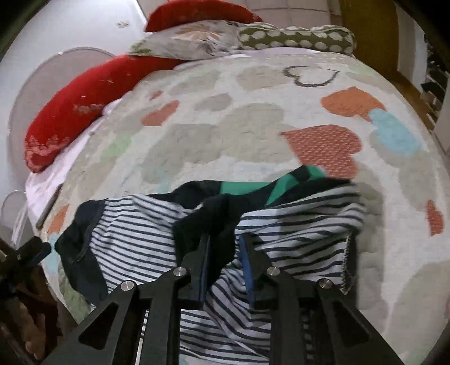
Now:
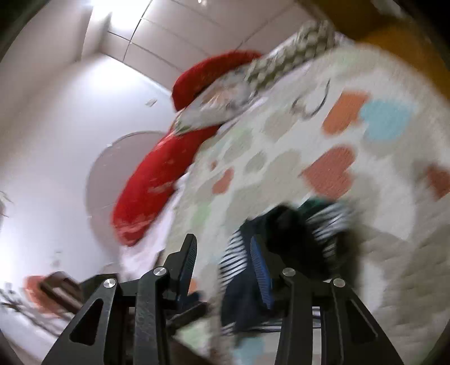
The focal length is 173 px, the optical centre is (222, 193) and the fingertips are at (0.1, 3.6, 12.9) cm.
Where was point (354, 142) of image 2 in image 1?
[360, 133]
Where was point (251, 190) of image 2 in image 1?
[197, 131]
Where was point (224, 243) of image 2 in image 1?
[133, 191]
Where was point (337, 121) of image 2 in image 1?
[341, 105]
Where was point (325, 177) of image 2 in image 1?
[319, 151]
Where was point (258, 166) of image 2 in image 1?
[216, 107]
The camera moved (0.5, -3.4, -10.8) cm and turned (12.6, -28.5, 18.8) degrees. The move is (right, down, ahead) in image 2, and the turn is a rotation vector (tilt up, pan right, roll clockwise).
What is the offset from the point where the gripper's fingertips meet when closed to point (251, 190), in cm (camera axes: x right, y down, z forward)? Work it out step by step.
Match in image 1: (197, 131)
Lens distortion: too large to triangulate
Estimated depth ≈ 34.4 cm
Right of the camera = (x − centre x) × depth ÷ focal length = (251 − 222) × 34.4 ÷ 173 = 5.8 cm
Down from the camera = (y − centre y) × depth ÷ focal length = (190 − 193) × 34.4 ÷ 173 = -0.6 cm
Offset = (right, down, depth) − fingertips = (5.8, -0.6, 34.4) − (0.1, 3.6, 12.9) = (5.7, -4.2, 21.5) cm
Between the fingers? no
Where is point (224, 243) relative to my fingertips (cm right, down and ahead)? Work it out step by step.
Match in image 1: (133, 191)
Lens distortion: too large to triangulate
Estimated depth ≈ 32.5 cm
Right of the camera ≈ 0.5 cm
Down from the camera ≈ 9.6 cm
Offset = (right, down, depth) − fingertips = (0.5, 9.6, 32.5) − (0.1, 3.6, 12.9) = (0.4, 6.0, 19.6) cm
Between the fingers? no
